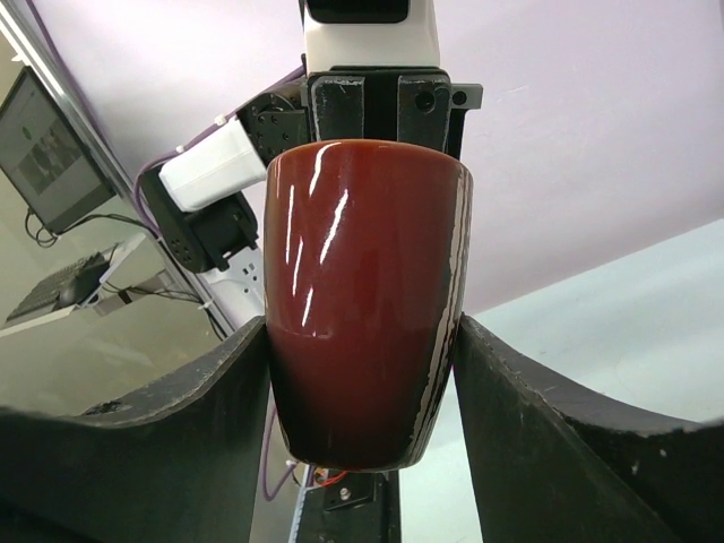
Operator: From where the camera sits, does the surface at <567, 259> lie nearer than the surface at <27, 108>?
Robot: No.
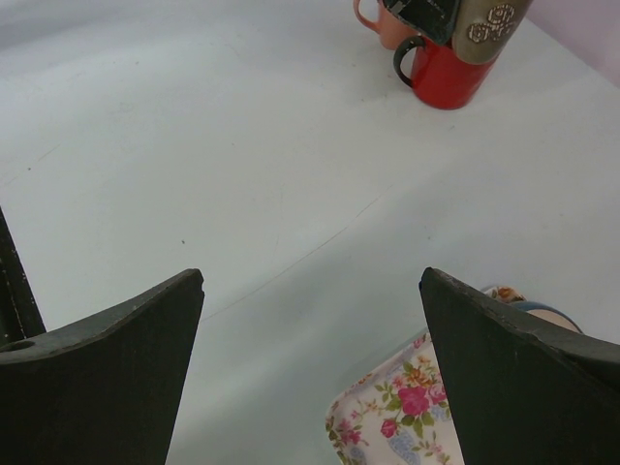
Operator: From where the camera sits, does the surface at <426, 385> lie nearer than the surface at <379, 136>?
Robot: Yes.
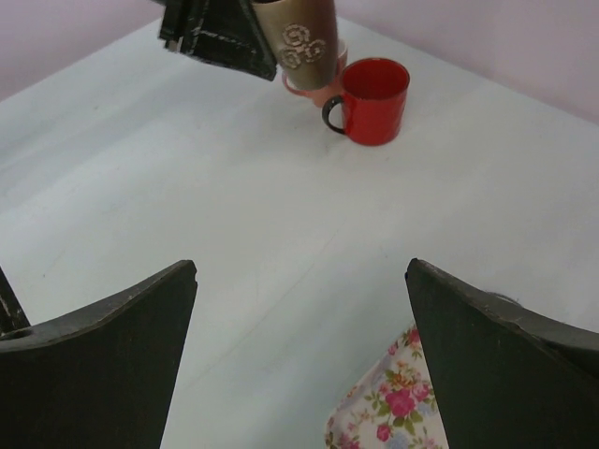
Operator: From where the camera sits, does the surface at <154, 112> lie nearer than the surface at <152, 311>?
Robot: No.
